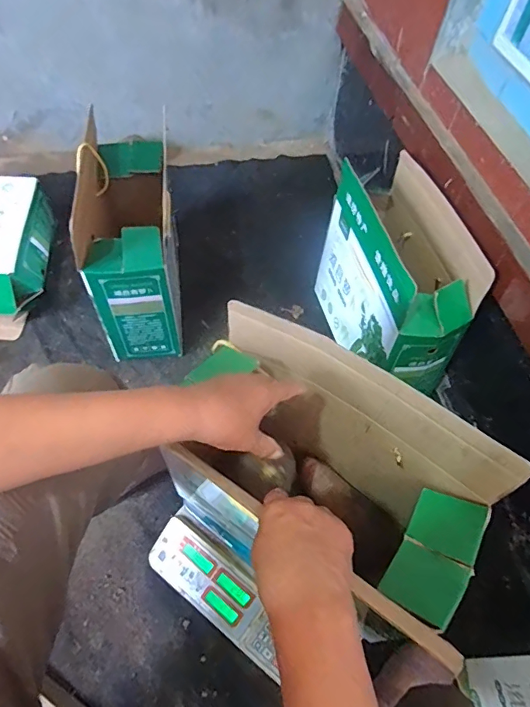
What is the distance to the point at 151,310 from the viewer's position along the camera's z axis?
0.841 meters

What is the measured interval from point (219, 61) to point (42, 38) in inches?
16.09

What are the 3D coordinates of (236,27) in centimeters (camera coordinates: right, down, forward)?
(-6.8, -79.1, 111.9)

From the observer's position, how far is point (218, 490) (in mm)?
732

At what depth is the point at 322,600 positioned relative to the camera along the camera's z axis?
30.7cm

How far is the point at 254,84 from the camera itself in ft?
4.023

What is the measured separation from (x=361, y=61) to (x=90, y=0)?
0.620m

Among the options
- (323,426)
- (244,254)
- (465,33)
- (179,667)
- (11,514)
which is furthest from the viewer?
(244,254)

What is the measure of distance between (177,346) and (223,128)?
72.2cm

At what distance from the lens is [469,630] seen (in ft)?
2.476

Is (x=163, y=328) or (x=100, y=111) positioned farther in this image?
(x=100, y=111)

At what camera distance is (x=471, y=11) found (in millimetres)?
755

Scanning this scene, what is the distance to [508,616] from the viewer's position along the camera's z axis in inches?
28.35

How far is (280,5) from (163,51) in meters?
0.302

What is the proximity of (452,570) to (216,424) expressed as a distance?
0.940 ft

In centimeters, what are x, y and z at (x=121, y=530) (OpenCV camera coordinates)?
(-24.0, 29.6, 78.1)

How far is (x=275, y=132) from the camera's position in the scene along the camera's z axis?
4.483 ft

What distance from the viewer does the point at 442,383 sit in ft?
3.105

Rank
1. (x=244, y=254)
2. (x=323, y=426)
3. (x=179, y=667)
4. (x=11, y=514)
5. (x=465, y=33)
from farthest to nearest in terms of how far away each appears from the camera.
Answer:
(x=244, y=254) → (x=465, y=33) → (x=179, y=667) → (x=323, y=426) → (x=11, y=514)

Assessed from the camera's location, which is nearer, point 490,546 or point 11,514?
point 11,514

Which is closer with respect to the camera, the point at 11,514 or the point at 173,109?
the point at 11,514

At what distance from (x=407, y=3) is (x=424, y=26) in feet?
0.297

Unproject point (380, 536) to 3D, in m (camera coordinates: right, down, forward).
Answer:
(0.151, 0.240, 0.609)
